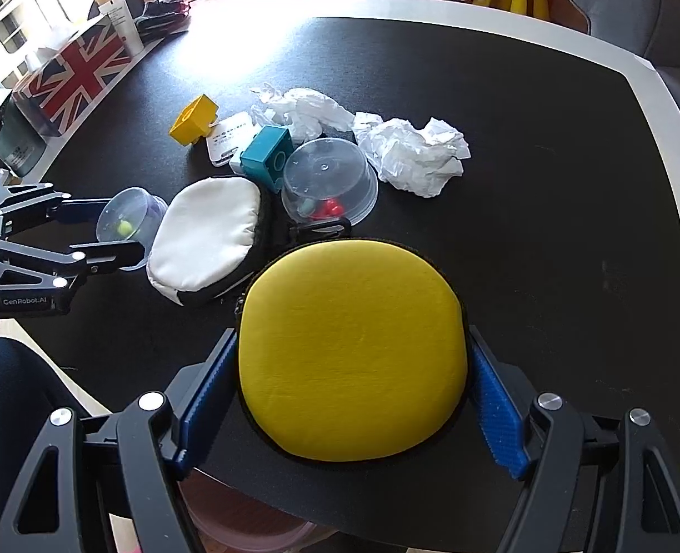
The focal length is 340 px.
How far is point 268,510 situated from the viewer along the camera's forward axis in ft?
0.471

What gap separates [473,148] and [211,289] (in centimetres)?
19.3

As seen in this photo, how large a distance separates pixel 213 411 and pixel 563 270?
0.189 metres

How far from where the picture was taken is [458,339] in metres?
0.095

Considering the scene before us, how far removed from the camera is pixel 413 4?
1.064 feet

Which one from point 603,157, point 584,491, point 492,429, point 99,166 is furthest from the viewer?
point 99,166

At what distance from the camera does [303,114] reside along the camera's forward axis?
210mm

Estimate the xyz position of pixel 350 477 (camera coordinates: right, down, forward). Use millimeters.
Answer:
(4, 97, 144)

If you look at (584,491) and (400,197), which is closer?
(584,491)

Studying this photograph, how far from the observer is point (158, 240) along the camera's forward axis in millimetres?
194

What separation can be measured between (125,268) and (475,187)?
240mm

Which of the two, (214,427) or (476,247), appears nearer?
(214,427)

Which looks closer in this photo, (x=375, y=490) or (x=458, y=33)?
(x=375, y=490)

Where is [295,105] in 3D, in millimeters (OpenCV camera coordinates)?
(-31, -116, 211)

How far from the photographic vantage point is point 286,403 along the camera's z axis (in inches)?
3.59

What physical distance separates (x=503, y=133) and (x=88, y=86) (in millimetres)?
512

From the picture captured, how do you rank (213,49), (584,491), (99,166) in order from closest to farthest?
1. (584,491)
2. (99,166)
3. (213,49)

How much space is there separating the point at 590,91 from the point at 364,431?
353mm

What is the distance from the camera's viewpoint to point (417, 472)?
141mm

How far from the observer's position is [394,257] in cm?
10.3

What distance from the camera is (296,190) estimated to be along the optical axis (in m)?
0.185

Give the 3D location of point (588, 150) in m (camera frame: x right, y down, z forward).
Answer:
(0.194, -0.094, 0.202)

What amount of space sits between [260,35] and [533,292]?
15.46 inches
